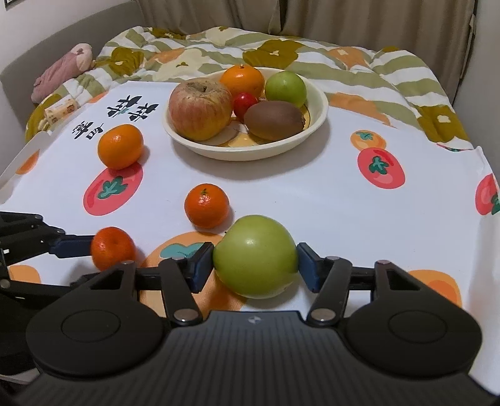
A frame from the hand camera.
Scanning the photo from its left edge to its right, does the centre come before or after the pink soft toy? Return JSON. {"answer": "after"}
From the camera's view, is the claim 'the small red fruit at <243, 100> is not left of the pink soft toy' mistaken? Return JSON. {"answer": "no"}
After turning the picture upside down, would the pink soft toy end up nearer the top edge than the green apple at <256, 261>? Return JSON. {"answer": "no"}
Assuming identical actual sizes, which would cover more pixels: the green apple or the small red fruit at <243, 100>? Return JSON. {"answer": "the green apple"}
